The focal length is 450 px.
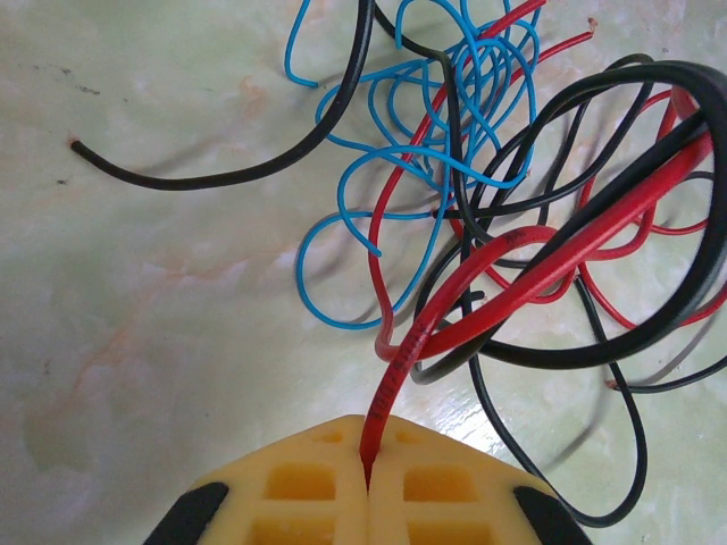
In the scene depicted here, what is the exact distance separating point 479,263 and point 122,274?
107 millimetres

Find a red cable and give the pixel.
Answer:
(534, 274)

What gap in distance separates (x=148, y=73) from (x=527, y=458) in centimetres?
18.5

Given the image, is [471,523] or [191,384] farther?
[191,384]

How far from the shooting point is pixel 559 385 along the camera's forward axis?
7.00 inches

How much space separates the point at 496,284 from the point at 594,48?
0.14 meters

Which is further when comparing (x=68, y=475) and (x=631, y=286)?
(x=631, y=286)

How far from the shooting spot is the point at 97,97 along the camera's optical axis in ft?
0.44

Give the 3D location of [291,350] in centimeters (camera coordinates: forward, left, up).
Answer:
(14.3, 2.3, -2.5)

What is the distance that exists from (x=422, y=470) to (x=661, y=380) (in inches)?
7.00

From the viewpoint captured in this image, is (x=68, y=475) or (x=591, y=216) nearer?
(x=591, y=216)

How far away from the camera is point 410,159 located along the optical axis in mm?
163

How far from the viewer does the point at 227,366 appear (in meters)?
0.14

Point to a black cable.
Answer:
(228, 175)

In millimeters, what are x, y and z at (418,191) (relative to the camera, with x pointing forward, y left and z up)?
(169, -21, 31)

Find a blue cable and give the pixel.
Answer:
(342,217)

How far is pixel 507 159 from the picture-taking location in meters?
0.18

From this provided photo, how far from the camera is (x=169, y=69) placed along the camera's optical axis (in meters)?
0.14

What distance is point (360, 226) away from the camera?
159 millimetres

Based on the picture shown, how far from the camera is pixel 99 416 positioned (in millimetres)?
122
